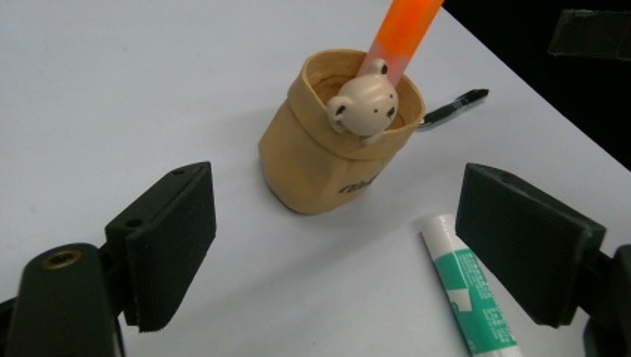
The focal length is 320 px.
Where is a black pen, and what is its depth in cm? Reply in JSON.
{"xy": [473, 94], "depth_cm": 35.6}
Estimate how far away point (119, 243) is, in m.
0.067
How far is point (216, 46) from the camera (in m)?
0.277
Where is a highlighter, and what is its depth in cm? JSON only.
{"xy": [411, 15], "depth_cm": 13.8}
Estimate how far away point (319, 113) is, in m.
0.157
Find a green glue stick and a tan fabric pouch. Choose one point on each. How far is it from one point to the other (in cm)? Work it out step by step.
Green glue stick: at (491, 342), depth ≈ 17.7 cm
Tan fabric pouch: at (323, 167), depth ≈ 17.2 cm
Difference in the image plane ≈ 13.5 cm
Depth difference = 17.7 − 17.2 = 0.5 cm
Distance = √(difference in the image plane² + depth difference²) = √(13.5² + 0.5²) = 13.5 cm
